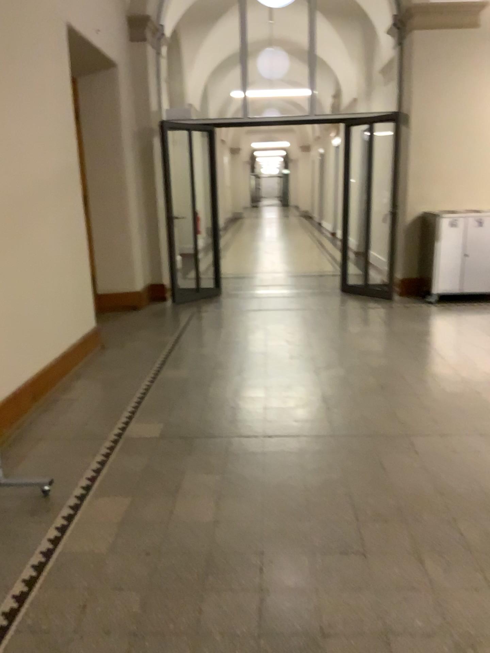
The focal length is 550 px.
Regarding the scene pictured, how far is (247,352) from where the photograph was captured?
15.3ft

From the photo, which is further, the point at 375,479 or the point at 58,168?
the point at 58,168

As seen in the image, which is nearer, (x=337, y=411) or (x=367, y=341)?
(x=337, y=411)

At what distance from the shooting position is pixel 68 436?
3.18 meters

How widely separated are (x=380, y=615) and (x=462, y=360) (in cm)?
294

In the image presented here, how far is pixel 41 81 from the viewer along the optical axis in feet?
11.8

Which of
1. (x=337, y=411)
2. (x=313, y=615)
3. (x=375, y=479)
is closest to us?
(x=313, y=615)

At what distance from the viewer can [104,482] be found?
2670 millimetres

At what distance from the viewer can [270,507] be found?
242 cm

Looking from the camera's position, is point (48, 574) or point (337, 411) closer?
point (48, 574)

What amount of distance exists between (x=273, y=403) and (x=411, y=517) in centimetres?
141

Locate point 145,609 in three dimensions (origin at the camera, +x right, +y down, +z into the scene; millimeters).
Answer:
(-333, 983, 1851)

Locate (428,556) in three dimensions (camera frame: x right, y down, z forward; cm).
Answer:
(70, 90, 207)

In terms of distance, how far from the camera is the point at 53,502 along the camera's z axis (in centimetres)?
250

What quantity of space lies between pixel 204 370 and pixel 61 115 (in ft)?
7.09

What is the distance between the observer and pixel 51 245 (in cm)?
375

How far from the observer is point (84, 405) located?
363 cm

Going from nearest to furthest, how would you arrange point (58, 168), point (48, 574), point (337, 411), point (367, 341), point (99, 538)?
1. point (48, 574)
2. point (99, 538)
3. point (337, 411)
4. point (58, 168)
5. point (367, 341)

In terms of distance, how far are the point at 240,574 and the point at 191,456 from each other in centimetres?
95

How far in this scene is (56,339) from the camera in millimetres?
3834

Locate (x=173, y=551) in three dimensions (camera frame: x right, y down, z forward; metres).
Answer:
(-0.28, 0.91, 2.15)

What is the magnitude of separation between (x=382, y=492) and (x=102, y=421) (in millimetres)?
1756

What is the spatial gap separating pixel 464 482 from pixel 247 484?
3.35ft
